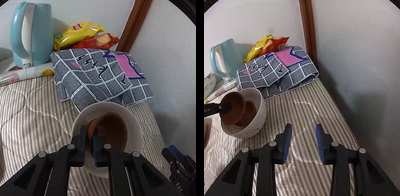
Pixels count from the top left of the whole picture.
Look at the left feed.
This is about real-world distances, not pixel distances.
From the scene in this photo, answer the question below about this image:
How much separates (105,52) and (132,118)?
18.6cm

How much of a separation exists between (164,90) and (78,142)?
1.309 feet

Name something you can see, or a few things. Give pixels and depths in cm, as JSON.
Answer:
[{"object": "folded grey checked cloth", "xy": [102, 77], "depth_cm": 23.1}, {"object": "white bowl", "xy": [135, 120], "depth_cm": 15.6}, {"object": "small brown bowl", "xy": [112, 131], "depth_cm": 13.1}, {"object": "light blue kettle", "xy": [32, 34], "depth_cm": 15.0}]

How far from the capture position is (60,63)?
0.588ft

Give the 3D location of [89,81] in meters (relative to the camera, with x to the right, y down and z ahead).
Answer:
(-0.018, -0.035, 0.191)

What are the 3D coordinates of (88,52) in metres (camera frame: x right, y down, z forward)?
(-0.023, -0.119, 0.221)

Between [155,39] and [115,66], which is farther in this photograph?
[155,39]

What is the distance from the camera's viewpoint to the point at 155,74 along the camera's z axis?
35.1 centimetres

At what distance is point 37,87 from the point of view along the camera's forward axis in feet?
0.654

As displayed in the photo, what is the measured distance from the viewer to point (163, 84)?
322 mm

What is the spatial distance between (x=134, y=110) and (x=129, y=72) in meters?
0.114

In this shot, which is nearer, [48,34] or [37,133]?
[37,133]

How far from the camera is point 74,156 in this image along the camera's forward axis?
62 millimetres

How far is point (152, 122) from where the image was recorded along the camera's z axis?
250mm

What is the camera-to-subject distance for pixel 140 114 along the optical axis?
0.250m

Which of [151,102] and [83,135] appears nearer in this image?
[83,135]

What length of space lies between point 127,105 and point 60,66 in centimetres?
19.2

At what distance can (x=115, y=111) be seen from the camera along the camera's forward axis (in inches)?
6.46
